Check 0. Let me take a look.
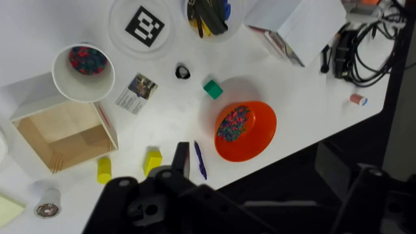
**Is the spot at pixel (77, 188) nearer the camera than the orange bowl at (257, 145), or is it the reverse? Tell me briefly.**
The spot at pixel (77, 188), it seems.

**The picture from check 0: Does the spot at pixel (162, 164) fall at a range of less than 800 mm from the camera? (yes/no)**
yes

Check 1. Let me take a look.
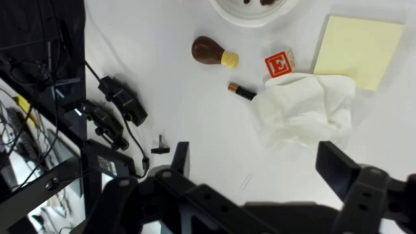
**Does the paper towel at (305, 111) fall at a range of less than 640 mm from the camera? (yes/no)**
yes

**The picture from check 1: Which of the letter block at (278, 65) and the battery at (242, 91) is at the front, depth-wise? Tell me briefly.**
The letter block is closest.

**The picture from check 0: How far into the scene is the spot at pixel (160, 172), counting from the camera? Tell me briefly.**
Somewhere near 115 mm.

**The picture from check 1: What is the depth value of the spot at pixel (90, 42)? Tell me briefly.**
It's 550 mm away.

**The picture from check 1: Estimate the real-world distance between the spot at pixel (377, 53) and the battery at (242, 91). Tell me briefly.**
Somewhere around 186 mm.

